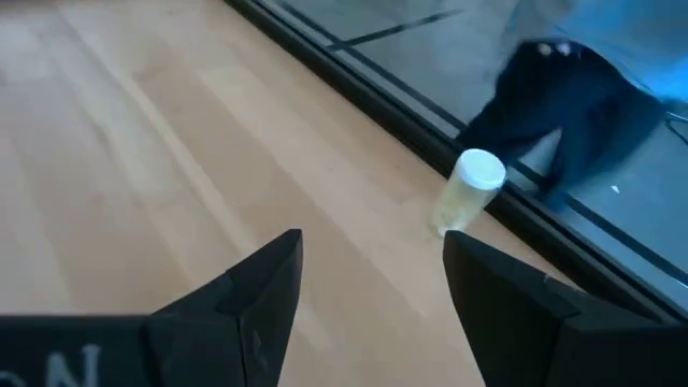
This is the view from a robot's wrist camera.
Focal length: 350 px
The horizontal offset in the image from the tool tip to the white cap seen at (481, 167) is 6.9 cm to the right.
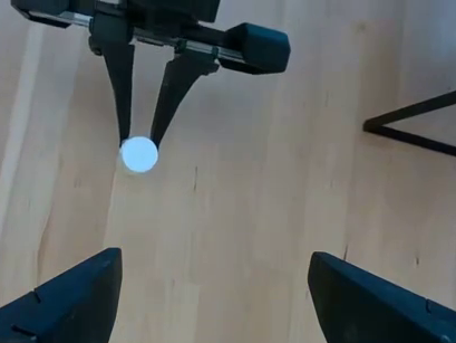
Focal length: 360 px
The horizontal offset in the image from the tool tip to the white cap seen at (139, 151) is 4.3 cm to the left.
